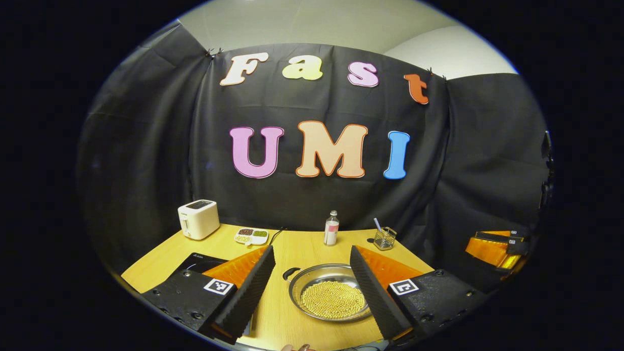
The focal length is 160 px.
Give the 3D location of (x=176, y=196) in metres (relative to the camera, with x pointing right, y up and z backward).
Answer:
(-0.775, -0.133, -0.671)

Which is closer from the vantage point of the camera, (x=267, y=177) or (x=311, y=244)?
(x=311, y=244)

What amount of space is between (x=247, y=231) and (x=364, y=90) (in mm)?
1041

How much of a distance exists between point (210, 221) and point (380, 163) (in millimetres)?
915

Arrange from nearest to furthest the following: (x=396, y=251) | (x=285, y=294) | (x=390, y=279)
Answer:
(x=390, y=279), (x=285, y=294), (x=396, y=251)

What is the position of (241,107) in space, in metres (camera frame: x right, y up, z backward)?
(-0.386, 0.427, -0.757)

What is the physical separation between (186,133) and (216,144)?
237 millimetres

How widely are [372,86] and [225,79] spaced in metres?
0.880

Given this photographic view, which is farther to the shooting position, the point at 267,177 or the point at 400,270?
the point at 267,177

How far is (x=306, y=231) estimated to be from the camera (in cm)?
83.3

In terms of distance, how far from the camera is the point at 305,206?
816 millimetres

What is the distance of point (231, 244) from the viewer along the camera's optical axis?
58.7 cm

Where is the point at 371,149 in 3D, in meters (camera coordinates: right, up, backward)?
(0.297, 0.148, -0.767)

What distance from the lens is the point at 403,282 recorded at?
2.55 inches

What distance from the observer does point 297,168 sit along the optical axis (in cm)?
78.6

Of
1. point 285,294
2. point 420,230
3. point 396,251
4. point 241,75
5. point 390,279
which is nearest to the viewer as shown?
point 390,279

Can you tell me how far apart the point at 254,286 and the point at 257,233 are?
27.77 inches

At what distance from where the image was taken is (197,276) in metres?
0.062

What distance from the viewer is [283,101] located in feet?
2.468

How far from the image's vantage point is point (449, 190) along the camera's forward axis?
2.199ft

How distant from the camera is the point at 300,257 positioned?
0.564 m

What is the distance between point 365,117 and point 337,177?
1.257 ft

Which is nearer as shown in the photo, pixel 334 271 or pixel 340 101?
pixel 334 271
